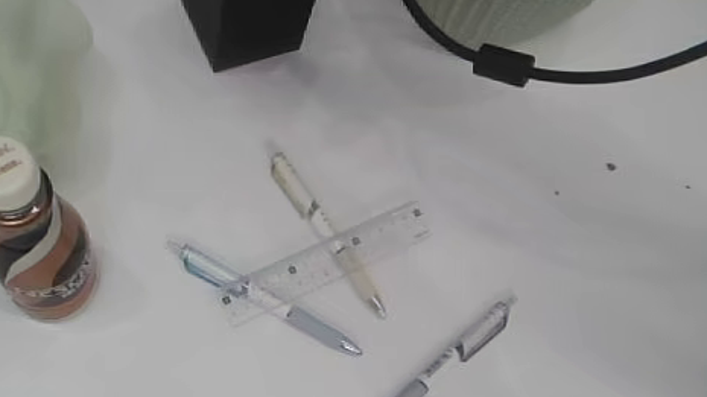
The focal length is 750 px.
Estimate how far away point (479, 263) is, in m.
0.53
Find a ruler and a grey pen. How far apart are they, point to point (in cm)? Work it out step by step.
Ruler: pixel (391, 231), depth ≈ 52.8 cm
Grey pen: pixel (491, 323), depth ≈ 50.8 cm
Offset in the image plane ≈ 9.0 cm
Depth offset = 52.8 − 50.8 = 2.0 cm
Straight-line distance = √(offset in the image plane² + depth offset²) = √(9.0² + 2.0²) = 9.2 cm
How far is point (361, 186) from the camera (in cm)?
53.7
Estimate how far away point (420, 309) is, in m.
0.51
